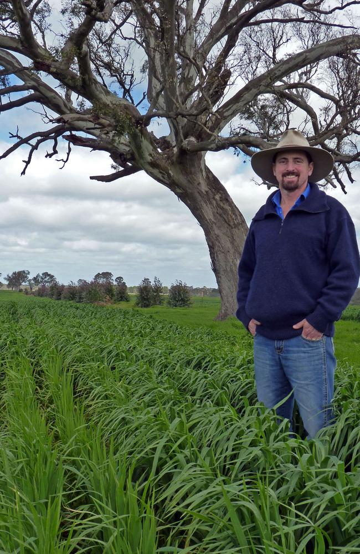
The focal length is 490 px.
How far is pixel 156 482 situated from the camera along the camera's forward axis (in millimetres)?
2973

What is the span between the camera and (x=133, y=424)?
358 centimetres

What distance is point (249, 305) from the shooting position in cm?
374

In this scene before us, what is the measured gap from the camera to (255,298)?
3691mm

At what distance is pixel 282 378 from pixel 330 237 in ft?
3.64

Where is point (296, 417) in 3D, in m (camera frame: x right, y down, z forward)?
(1.11, 1.35, 4.65)

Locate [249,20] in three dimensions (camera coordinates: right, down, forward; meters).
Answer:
(2.03, -7.46, 14.18)

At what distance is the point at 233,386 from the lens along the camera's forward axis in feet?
16.0

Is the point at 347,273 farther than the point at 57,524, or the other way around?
the point at 347,273

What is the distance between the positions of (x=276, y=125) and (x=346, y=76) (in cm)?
289

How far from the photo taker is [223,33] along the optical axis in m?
14.7

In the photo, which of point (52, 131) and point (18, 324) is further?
point (52, 131)

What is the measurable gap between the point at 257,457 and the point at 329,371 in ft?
2.73

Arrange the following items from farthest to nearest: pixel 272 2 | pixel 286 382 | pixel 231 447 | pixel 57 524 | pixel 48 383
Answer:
pixel 272 2 → pixel 48 383 → pixel 286 382 → pixel 231 447 → pixel 57 524

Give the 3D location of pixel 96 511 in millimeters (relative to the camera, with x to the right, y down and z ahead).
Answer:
(-503, 1407, 2920)

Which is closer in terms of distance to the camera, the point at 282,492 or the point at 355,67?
the point at 282,492

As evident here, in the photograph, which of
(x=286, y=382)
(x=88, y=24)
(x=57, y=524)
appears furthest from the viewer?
(x=88, y=24)

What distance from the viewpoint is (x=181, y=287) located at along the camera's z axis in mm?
24375

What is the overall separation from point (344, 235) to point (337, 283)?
0.34 metres

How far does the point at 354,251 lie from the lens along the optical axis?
3.48m

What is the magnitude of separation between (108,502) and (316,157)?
2872 millimetres

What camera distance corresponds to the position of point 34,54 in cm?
1259

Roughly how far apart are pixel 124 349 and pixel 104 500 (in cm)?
413
